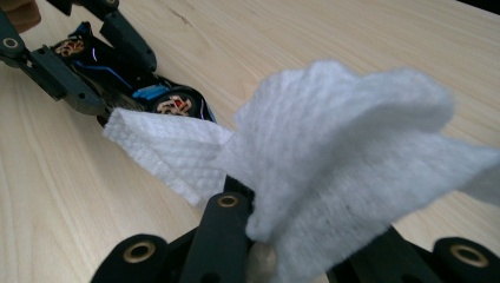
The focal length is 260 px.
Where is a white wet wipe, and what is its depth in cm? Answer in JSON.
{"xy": [330, 159], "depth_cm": 6.2}
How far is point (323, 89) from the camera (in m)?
0.07
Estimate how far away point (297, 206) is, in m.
0.07
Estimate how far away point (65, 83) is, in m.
0.14
